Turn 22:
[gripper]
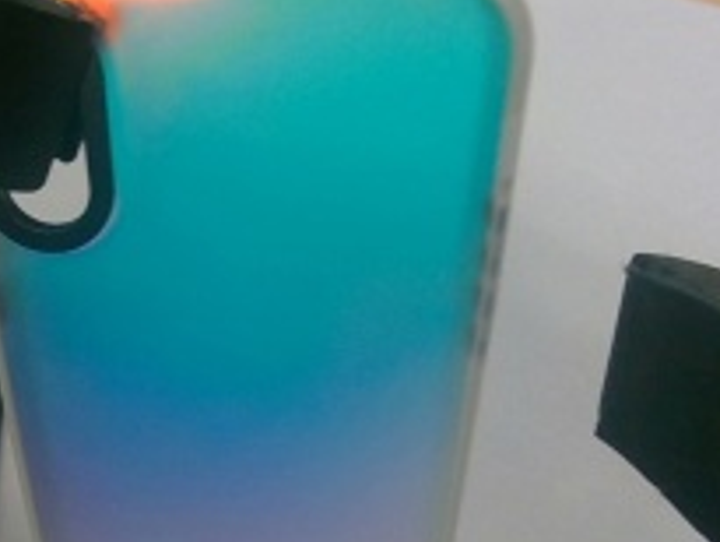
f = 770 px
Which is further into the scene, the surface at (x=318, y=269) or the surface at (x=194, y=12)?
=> The surface at (x=318, y=269).
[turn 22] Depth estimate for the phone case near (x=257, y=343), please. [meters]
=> Approx. 0.122 m.
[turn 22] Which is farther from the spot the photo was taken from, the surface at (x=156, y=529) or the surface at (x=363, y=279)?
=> The surface at (x=156, y=529).
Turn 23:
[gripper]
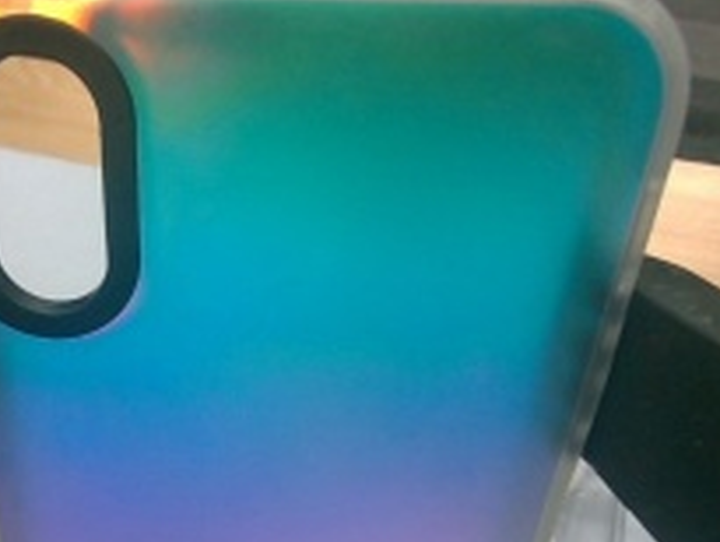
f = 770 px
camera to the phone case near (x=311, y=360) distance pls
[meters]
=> Approx. 0.082 m.
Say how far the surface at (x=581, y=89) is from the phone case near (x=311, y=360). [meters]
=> Approx. 0.036 m.
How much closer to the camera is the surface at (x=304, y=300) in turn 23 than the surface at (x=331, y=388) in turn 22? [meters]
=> 0.050 m.
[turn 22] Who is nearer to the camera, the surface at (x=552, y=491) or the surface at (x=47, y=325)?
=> The surface at (x=47, y=325).
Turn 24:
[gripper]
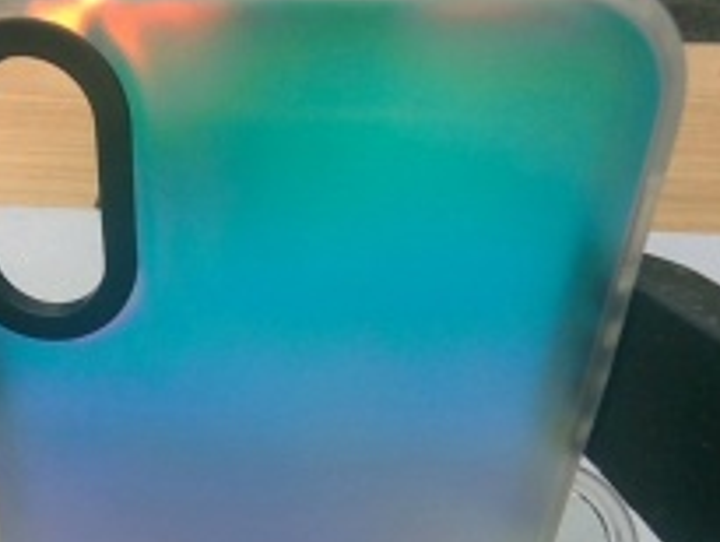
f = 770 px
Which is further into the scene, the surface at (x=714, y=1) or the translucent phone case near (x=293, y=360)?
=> The surface at (x=714, y=1).
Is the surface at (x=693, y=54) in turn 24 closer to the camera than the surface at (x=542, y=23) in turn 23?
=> No.
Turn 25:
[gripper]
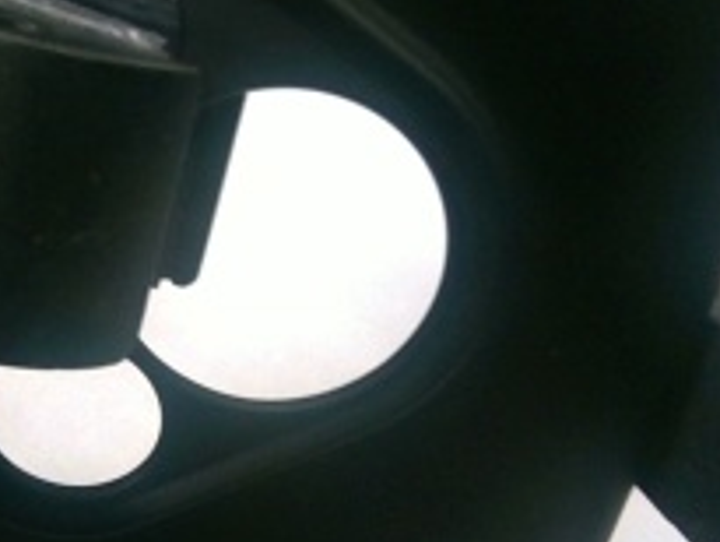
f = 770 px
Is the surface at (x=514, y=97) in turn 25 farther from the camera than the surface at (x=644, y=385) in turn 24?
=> No.
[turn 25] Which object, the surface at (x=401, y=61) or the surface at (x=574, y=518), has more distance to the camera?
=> The surface at (x=574, y=518).
